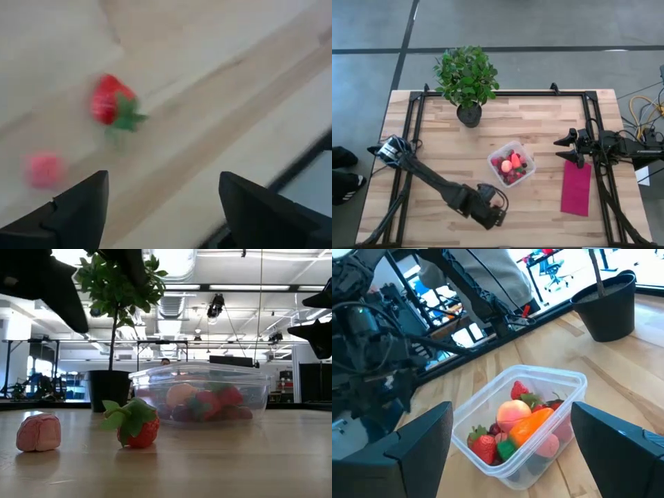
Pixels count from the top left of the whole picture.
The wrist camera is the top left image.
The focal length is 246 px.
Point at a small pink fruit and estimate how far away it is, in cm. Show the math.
Pixel: (44, 169)
Endpoints: (27, 170), (63, 170)
Span in pixels = 63 - 27 = 36 px
Physical span: about 2.6 cm
Depth = focal length * physical span / span in pixels = 246 * 2.6 / 36 = 17.8 cm
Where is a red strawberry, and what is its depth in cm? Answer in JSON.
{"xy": [112, 102], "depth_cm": 19.5}
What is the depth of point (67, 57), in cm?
18.1
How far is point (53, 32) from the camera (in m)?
0.175
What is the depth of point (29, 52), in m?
0.170
